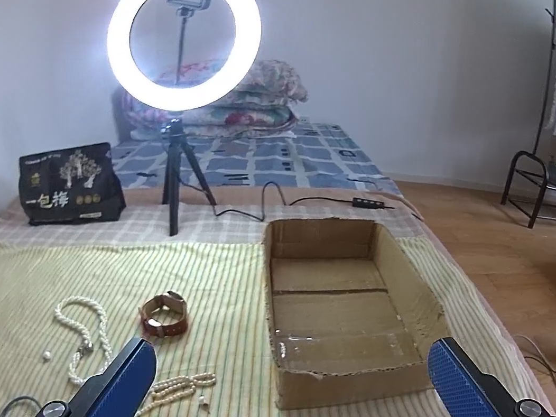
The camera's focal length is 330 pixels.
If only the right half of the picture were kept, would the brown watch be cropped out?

yes

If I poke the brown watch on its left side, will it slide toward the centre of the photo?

yes

